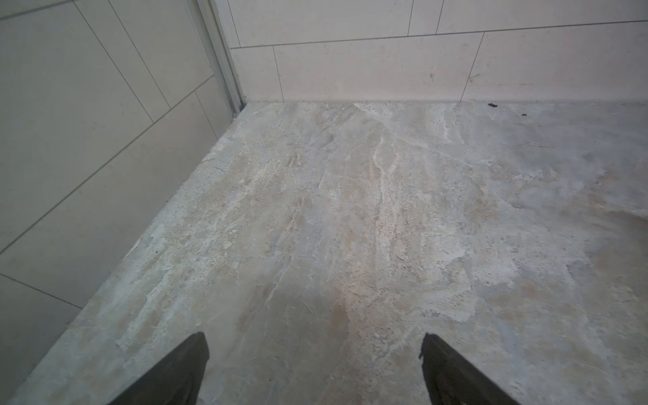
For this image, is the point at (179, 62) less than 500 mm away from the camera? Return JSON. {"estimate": true}
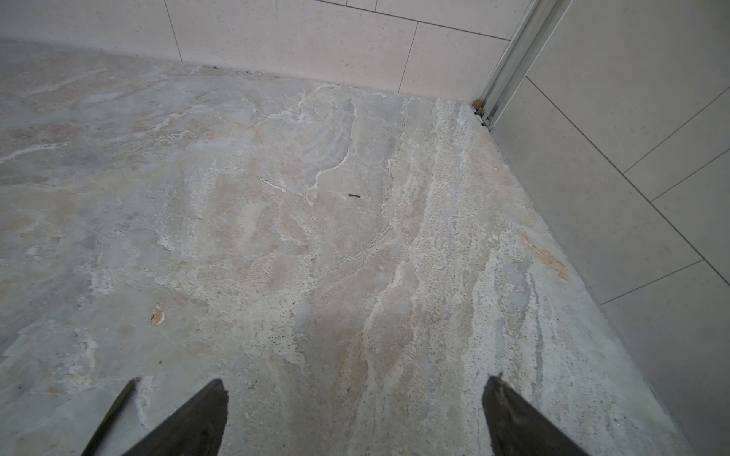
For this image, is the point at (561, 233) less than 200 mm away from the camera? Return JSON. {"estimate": false}
